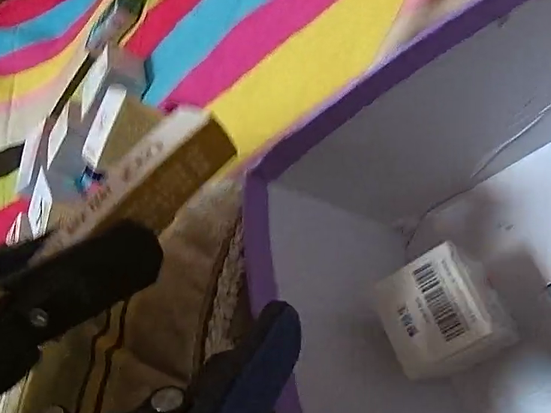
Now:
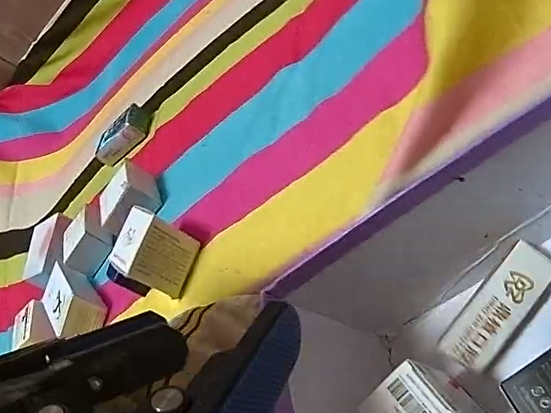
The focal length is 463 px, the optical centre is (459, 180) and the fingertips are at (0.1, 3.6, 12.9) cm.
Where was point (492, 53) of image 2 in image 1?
out of view
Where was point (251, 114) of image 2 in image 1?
out of view
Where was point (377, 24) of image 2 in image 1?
out of view
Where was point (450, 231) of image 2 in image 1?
[485, 91]
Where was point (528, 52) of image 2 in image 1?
out of view
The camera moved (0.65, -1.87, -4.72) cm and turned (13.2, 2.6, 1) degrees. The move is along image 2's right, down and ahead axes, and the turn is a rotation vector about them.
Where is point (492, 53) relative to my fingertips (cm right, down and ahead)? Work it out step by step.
Match in image 1: out of view, so can't triangulate
Estimated depth ≈ 20.1 cm
Right of the camera ≈ 1.5 cm
Down from the camera ≈ -5.7 cm
Offset = (right, down, depth) - fingertips = (1.5, -5.7, 20.1) - (0.1, 3.6, 12.9) = (1.4, -9.3, 7.2) cm
If I closed now, would that point be between the fingertips? no
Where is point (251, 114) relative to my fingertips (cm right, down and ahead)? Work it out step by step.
Match in image 1: out of view, so can't triangulate
Estimated depth ≈ 29.8 cm
Right of the camera ≈ -14.6 cm
Down from the camera ≈ -4.6 cm
Offset = (right, down, depth) - fingertips = (-14.6, -4.6, 29.8) - (0.1, 3.6, 12.9) = (-14.7, -8.2, 16.9) cm
If I closed now, would that point be between the fingertips? no
